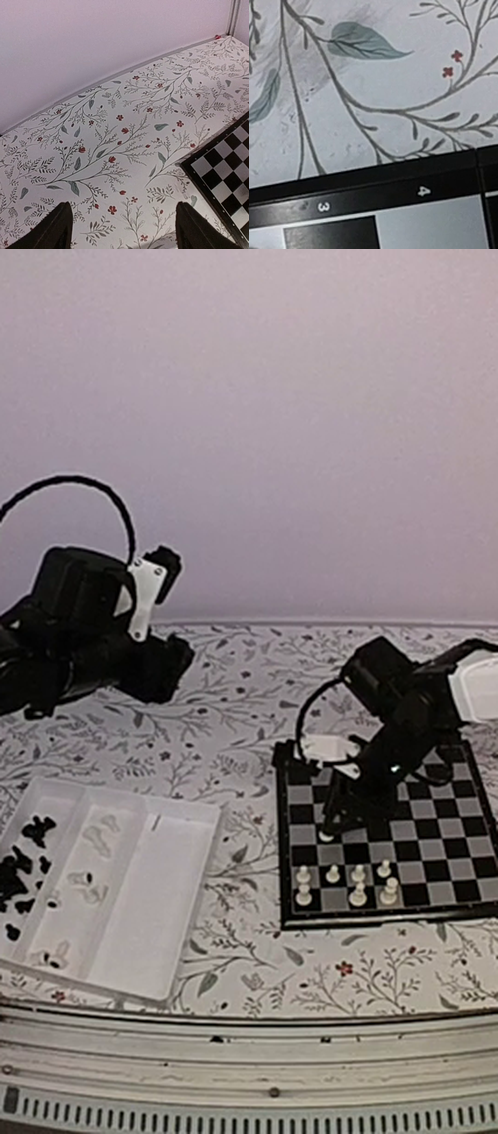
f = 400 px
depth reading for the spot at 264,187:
0.128 m
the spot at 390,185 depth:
0.115 m
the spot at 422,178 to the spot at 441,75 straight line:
0.040 m
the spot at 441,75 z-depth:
0.133 m
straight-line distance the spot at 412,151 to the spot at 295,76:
0.054 m
